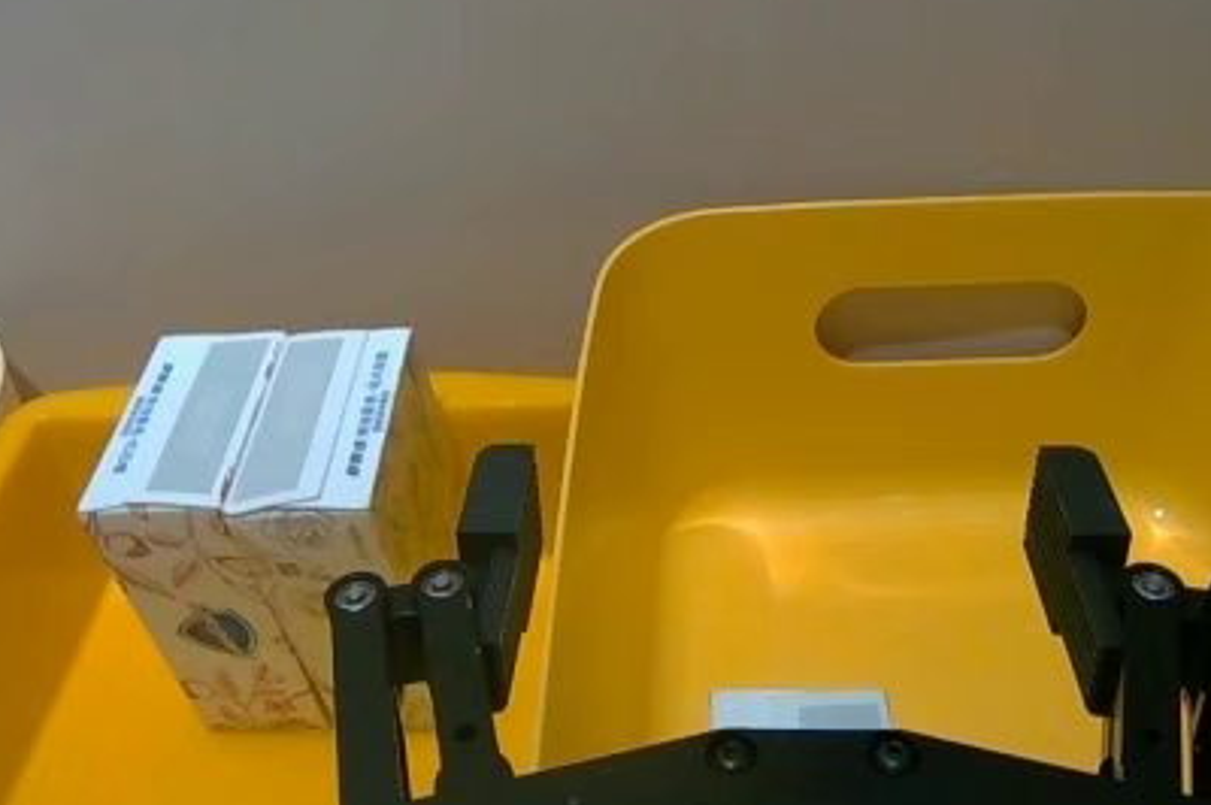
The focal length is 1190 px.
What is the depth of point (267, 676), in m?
0.317
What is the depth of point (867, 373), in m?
0.367
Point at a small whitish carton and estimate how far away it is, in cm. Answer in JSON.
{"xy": [152, 500], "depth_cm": 27.6}
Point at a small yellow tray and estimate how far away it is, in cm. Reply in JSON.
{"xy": [4, 797], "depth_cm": 32.3}
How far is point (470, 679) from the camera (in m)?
0.137
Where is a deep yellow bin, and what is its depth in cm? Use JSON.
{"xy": [785, 515], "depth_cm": 38.9}
